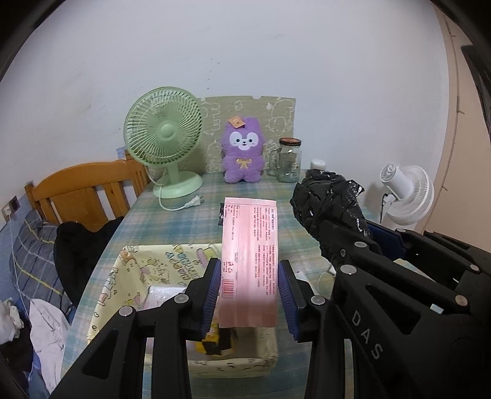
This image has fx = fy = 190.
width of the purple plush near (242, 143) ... 12.8 cm.
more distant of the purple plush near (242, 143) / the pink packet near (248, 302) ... The purple plush.
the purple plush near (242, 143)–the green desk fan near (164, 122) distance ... 25.8 cm.
